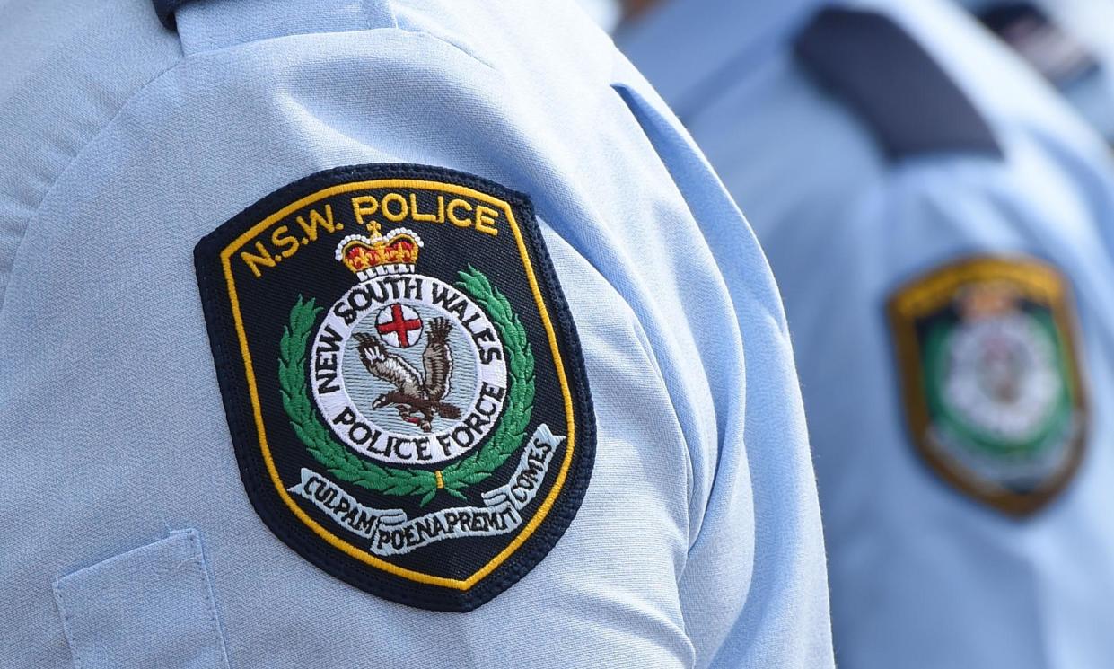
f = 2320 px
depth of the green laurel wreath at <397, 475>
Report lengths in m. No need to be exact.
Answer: About 0.52 m
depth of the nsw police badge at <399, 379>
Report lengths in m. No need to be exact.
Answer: About 0.52 m
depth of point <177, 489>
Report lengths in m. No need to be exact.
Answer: About 0.51 m
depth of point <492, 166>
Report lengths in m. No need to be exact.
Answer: About 0.56 m
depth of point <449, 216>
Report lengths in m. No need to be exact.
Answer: About 0.54 m
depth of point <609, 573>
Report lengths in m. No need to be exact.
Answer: About 0.54 m
